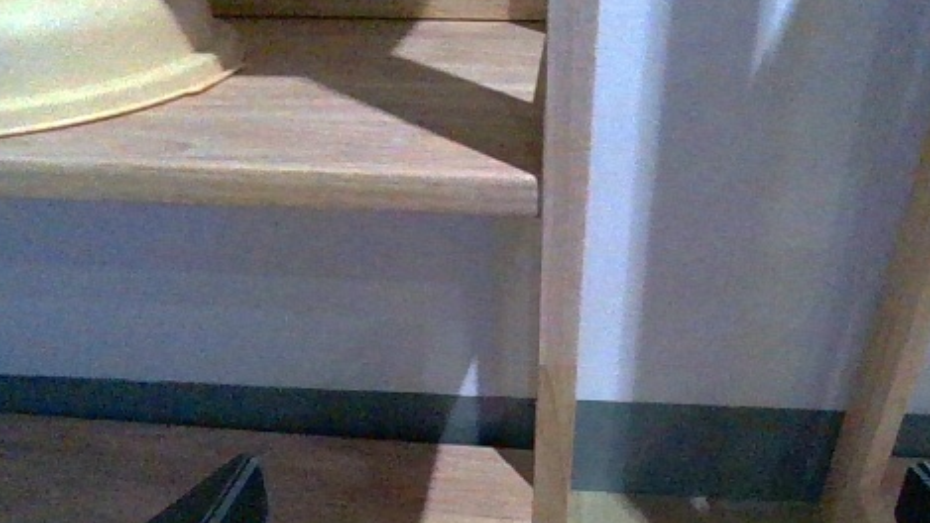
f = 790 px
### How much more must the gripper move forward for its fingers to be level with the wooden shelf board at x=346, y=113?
Something like 29.3 centimeters.

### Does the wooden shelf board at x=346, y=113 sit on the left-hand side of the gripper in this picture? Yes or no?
Yes

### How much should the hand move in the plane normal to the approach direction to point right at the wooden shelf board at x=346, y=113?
It's 8.4 centimeters left and 3.0 centimeters down.

